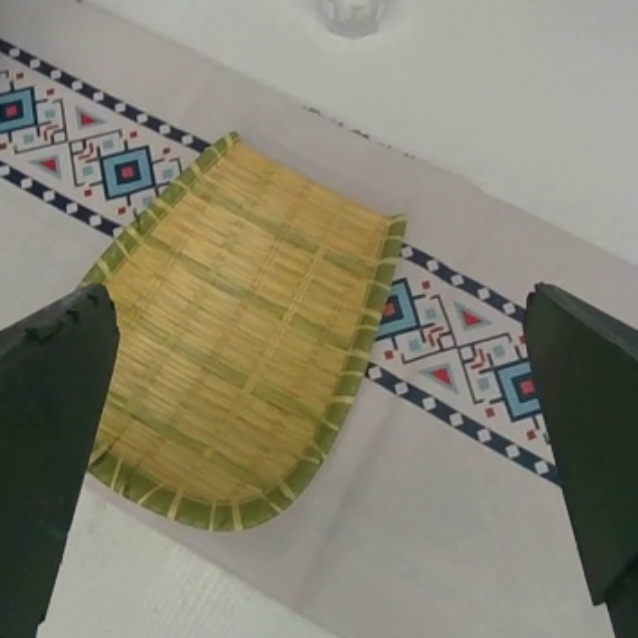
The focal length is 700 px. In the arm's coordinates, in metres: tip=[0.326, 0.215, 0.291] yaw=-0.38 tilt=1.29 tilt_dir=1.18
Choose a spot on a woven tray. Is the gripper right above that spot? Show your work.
Woven tray: pixel (250, 279)
Going straight down, the gripper lands at: (310, 434)
Gap right in the picture: about -0.038 m
Gap up in the picture: about 0.092 m
Picture right, in the arm's axes = (cos(yaw), sin(yaw)) = (cos(-0.38), sin(-0.38)) = (0.929, -0.371)
Picture up, in the arm's axes = (-sin(yaw), cos(yaw)) = (0.371, 0.929)
Move = gap right * picture right + gap up * picture up = -0.038 * (0.929, -0.371) + 0.092 * (0.371, 0.929) = (-0.001, 0.100) m
New position = tip + move = (0.326, 0.215) + (-0.001, 0.100) = (0.325, 0.315) m
Distance to move = sqrt((-0.001)^2 + 0.100^2) = 0.100 m
Lined up (within 0.02 m)? 0.100 >= 0.02, so no
